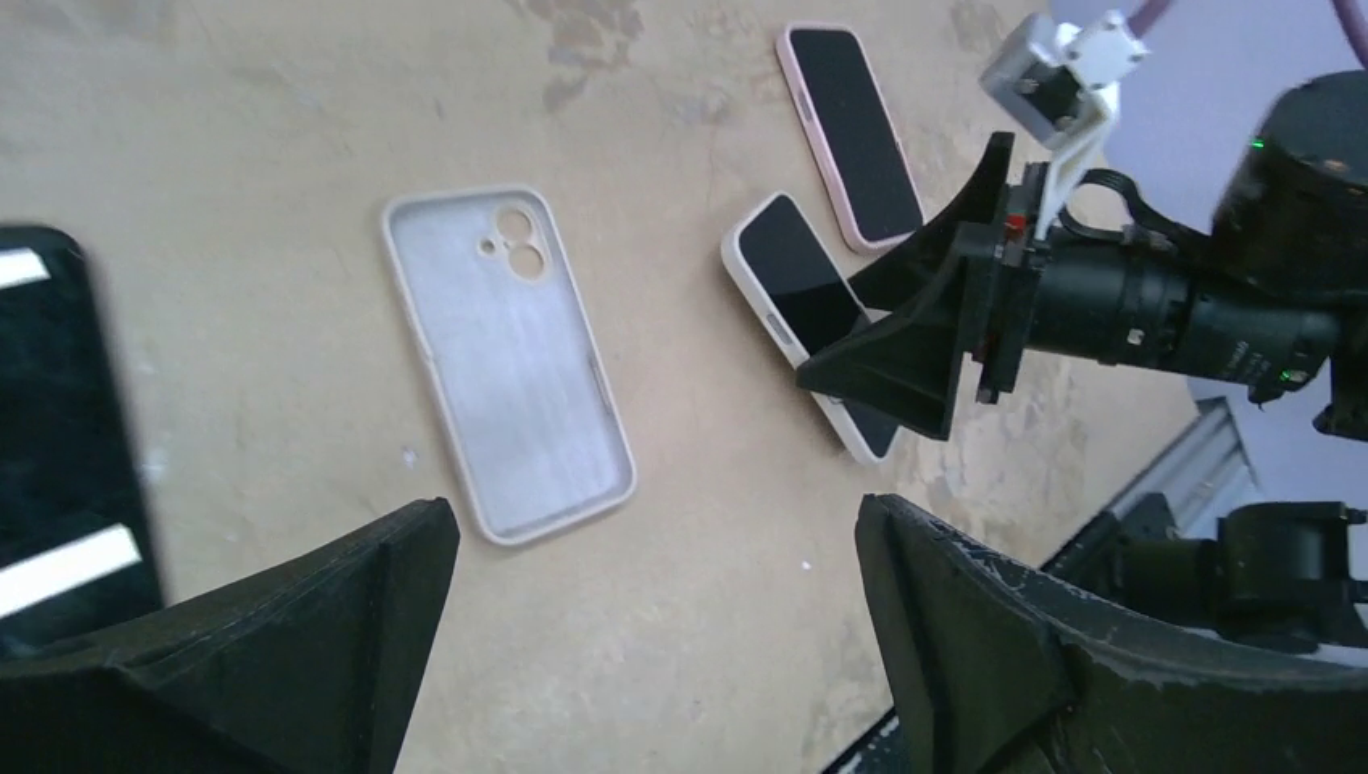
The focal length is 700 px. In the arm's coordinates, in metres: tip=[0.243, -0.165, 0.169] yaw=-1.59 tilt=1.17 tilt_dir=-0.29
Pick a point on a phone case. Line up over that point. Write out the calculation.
Phone case: pixel (500, 323)
Where the gripper would land: (457, 540)
Error right in the image ≈ 0.010 m
Error up in the image ≈ 0.094 m
Image right, in the arm's axes = (cos(yaw), sin(yaw)) = (cos(-1.59), sin(-1.59)) = (-0.019, -1.000)
Image up, in the arm's axes = (-sin(yaw), cos(yaw)) = (1.000, -0.019)
Move = error right × image right + error up × image up = 0.010 × (-0.019, -1.000) + 0.094 × (1.000, -0.019) = (0.094, -0.012) m
Target = tip + move = (0.243, -0.165) + (0.094, -0.012) = (0.337, -0.177) m
Distance to move = √(0.094² + (-0.012)²) = 0.095 m
Lined up before moving (within 0.02 m)? 0.095 ≥ 0.02, so no
